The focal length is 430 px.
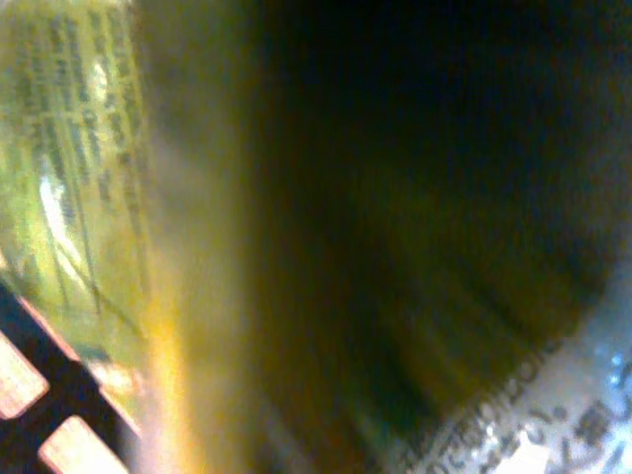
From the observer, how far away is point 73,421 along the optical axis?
0.395 ft

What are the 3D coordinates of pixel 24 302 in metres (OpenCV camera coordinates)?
(-0.080, 0.018, 0.124)

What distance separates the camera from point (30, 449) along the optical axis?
0.11 meters

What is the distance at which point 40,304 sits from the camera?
0.13m

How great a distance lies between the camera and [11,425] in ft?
0.36

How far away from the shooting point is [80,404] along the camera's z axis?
12.4 cm

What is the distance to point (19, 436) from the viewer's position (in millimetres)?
110

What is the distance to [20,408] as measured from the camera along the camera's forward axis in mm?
112

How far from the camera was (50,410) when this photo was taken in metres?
0.12

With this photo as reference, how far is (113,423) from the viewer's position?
129mm
